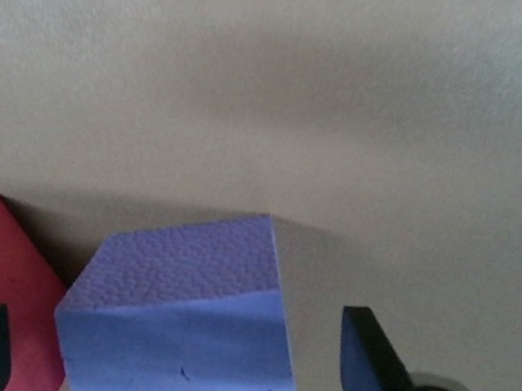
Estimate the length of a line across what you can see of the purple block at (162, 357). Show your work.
True size ≈ 5.9 cm
Edges: (68, 371), (286, 340)
Apparent size = √((286 - 68)² + (371 - 340)²) = 220 px
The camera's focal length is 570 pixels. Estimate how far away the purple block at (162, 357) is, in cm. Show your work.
Depth = focal length × true size / apparent size = 570 × 5.9 / 220 = 15.3 cm
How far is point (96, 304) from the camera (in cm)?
15.0
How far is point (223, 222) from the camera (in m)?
0.202
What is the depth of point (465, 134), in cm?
19.4
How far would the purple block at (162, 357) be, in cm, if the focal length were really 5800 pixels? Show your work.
Depth = focal length × true size / apparent size = 5800 × 5.9 / 220 = 155.5 cm
